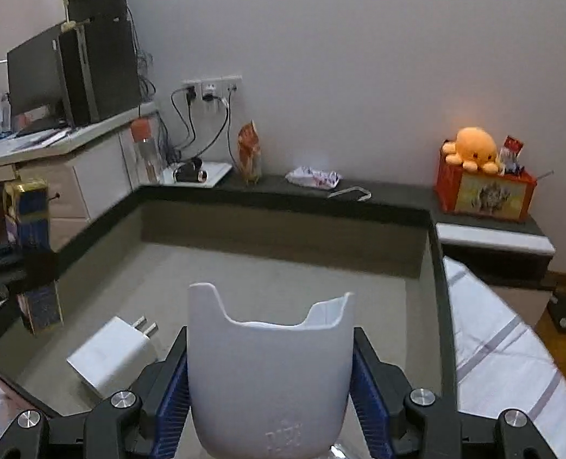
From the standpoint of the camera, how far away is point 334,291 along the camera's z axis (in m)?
0.26

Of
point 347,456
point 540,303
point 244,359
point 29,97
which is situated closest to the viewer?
point 244,359

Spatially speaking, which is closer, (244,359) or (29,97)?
(244,359)

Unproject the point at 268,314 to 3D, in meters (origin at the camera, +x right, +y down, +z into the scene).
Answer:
(-0.011, 0.061, 0.237)

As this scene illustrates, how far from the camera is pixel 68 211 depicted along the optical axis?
927mm

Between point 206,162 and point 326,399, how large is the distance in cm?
132.2

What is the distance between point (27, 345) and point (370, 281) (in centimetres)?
27.7

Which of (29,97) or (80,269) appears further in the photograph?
(29,97)

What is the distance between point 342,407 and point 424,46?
1.18 metres

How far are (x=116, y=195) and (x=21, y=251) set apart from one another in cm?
104.6

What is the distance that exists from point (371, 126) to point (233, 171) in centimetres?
55.5

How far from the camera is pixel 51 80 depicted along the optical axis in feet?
3.58

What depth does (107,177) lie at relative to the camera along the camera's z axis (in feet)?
3.32

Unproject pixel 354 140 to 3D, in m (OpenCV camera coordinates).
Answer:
(0.262, -0.326, 1.174)

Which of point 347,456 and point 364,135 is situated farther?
point 364,135

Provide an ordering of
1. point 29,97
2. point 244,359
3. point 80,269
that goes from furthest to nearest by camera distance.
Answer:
point 29,97
point 80,269
point 244,359

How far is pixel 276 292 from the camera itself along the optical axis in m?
0.26

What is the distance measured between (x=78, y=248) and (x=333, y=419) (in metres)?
0.24

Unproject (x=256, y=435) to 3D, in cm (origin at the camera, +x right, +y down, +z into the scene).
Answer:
(-0.7, 6.2, 8.7)

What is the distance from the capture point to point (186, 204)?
31.0 centimetres

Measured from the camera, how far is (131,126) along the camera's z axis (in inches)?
39.39

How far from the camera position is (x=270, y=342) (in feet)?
0.29

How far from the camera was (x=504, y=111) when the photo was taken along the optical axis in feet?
3.18
